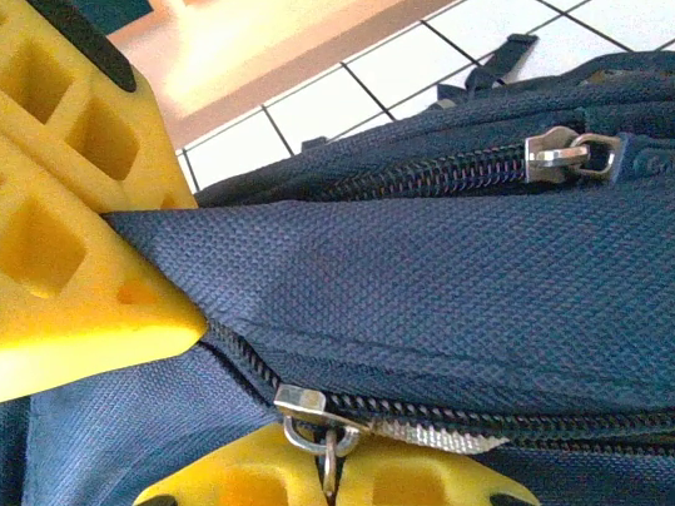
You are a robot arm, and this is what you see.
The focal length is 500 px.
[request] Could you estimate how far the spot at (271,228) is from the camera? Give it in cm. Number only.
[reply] 7
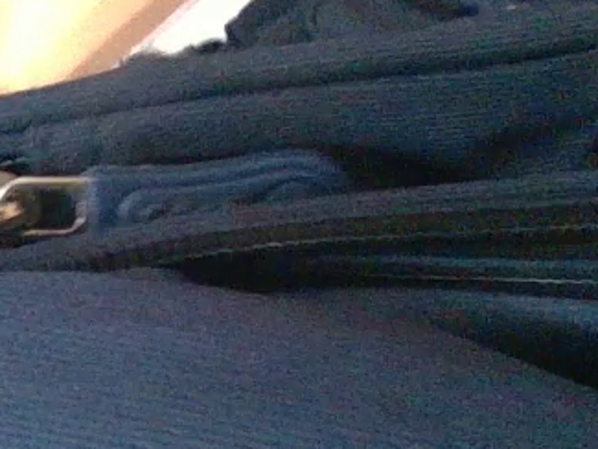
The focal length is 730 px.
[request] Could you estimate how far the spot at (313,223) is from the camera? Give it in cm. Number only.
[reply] 8
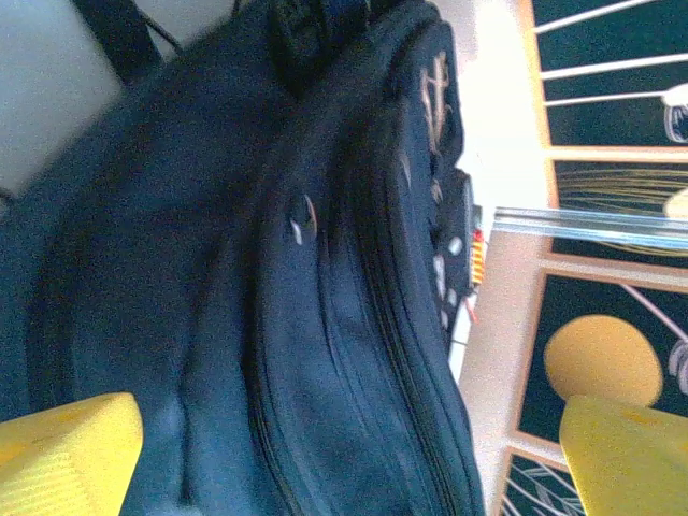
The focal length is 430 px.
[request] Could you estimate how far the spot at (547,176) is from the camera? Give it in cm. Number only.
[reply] 70
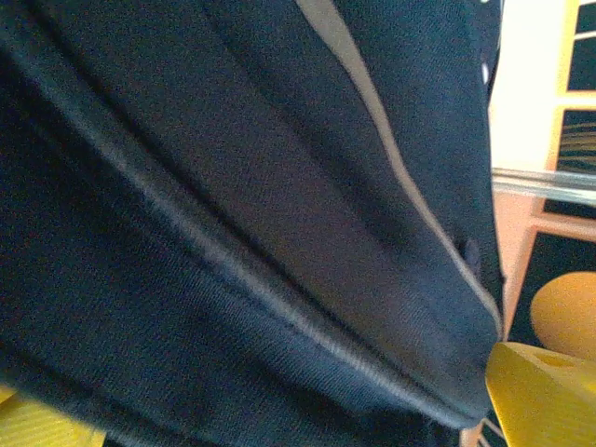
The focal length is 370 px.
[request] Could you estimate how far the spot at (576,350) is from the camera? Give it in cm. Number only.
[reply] 67
